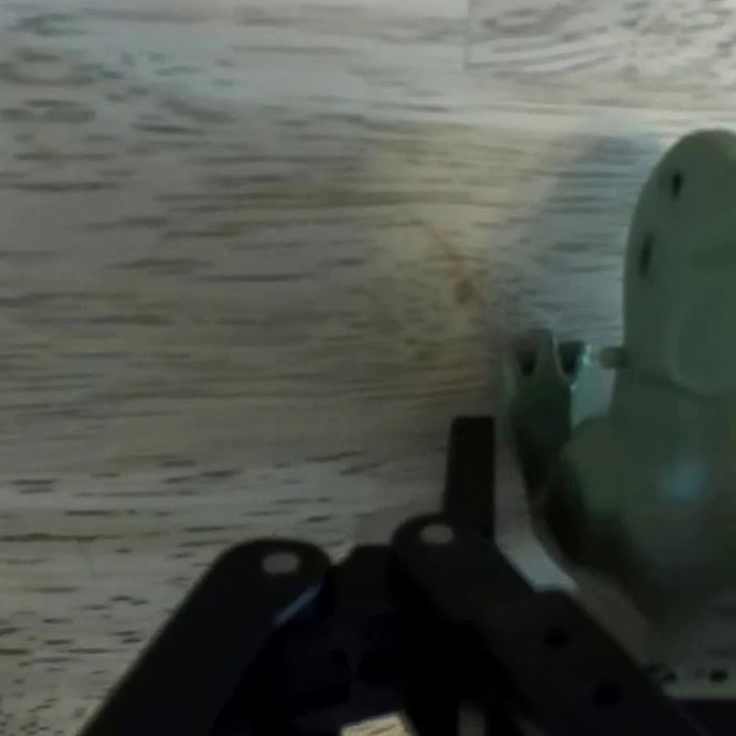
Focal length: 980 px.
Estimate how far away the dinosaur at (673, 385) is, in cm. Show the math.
Physical size: about 7.4 cm
Edge pixels: (662, 157), (687, 675)
Apparent size = sqrt((687 - 662)^2 + (675 - 157)^2) = 519 px
Distance = focal length * physical size / apparent size = 980 * 7.4 / 519 = 14.0 cm
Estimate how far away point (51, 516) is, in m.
0.16
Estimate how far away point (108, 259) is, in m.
0.14
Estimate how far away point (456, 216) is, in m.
0.16
